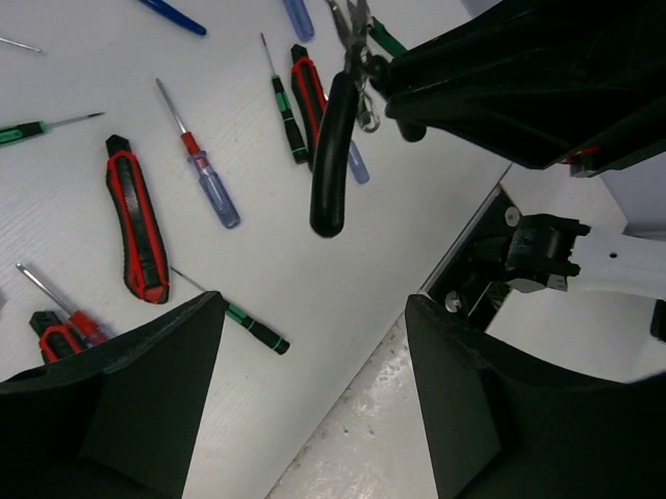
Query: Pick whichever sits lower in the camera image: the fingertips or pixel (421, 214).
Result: the fingertips
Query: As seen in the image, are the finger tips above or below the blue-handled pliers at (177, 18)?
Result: below
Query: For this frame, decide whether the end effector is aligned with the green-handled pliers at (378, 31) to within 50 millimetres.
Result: nope
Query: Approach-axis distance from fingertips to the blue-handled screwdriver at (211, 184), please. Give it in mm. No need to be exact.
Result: about 226 millimetres
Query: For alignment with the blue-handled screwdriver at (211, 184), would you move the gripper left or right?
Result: left
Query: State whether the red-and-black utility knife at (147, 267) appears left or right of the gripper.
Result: left
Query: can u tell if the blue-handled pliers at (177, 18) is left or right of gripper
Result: left
